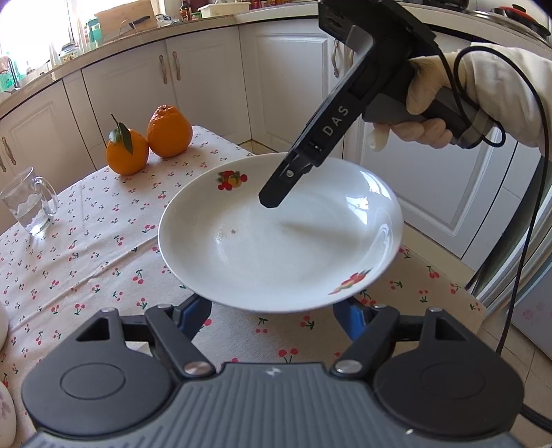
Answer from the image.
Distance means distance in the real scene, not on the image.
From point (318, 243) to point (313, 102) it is 0.911 m.
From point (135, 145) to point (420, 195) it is 0.833 m.
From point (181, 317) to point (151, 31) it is 1.148 m.
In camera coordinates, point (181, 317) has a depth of 0.101 m.
